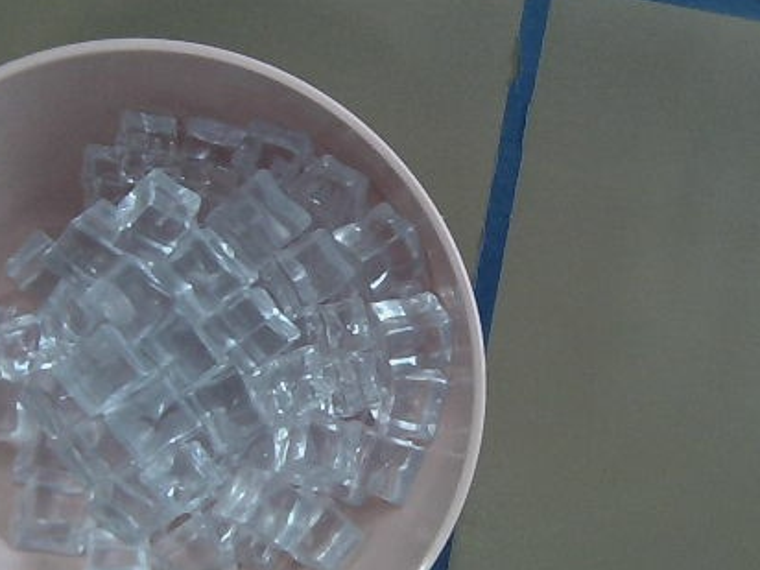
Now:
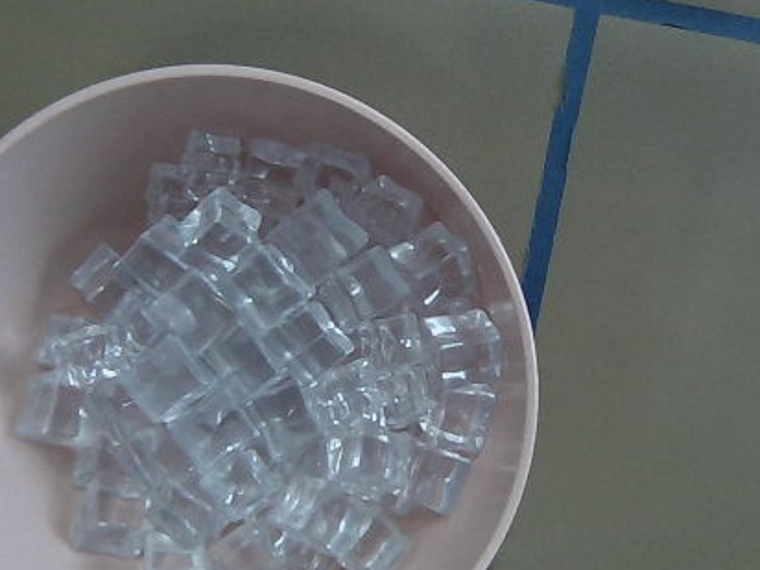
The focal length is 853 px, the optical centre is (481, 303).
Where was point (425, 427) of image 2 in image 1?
[375, 414]
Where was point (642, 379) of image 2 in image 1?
[603, 360]
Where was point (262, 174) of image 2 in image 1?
[201, 154]
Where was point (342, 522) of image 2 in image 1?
[290, 515]
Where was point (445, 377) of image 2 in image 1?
[393, 363]
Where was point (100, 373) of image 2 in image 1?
[34, 365]
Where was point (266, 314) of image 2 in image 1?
[206, 301]
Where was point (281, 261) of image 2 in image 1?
[220, 245]
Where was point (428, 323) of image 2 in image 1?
[376, 308]
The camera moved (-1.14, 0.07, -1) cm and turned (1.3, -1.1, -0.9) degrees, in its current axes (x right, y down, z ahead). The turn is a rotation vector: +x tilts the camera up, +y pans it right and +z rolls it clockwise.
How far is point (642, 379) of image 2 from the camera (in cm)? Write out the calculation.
In image 1: (603, 360)
Lens distortion: small
With the camera's turn undone = (603, 360) rotated by (-1.3, 1.1, 0.9) degrees = (619, 382)
Shift in x = 619 - 642 = -23 px
Pixels from centre = 619 - 481 = 138 px
Depth = (focal length · move right - pixels from centre · move ahead) / shift = (853 · (-1.14) - 138 · (-1)) / (-23) = (-972.42 - (-138)) / (-23) = -834.42 / (-23) = 36.3 cm
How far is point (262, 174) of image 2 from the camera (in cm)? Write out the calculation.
In image 1: (201, 154)
Lens distortion: small
With the camera's turn undone = (201, 154) rotated by (-1.3, 1.1, 0.9) degrees = (222, 171)
Shift in x = 222 - 262 = -40 px
Pixels from centre = 222 - 481 = -259 px
Depth = (focal length · move right - pixels from centre · move ahead) / shift = (853 · (-1.14) - (-259) · (-1)) / (-40) = (-972.42 - 259) / (-40) = -1231.42 / (-40) = 30.8 cm
